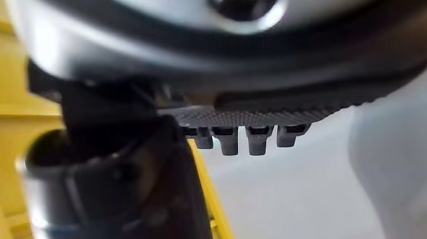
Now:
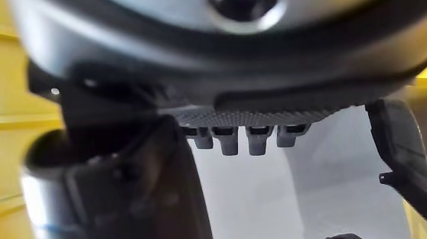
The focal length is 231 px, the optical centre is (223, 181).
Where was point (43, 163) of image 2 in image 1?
on the gripper
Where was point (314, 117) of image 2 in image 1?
on the gripper
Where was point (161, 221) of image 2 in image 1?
on the gripper
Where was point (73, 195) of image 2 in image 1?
on the gripper
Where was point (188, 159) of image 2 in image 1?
on the gripper
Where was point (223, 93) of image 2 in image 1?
on the gripper
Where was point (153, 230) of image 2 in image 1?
on the gripper
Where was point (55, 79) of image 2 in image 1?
on the gripper
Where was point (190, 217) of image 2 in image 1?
on the gripper
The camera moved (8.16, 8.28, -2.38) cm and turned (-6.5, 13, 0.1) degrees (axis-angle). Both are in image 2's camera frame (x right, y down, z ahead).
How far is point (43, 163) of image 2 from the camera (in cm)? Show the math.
In image 1: it moves with the camera, so can't triangulate
Estimated depth ≈ 5.0 cm
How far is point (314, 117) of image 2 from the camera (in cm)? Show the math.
In image 1: it moves with the camera, so can't triangulate
Estimated depth ≈ 7.4 cm
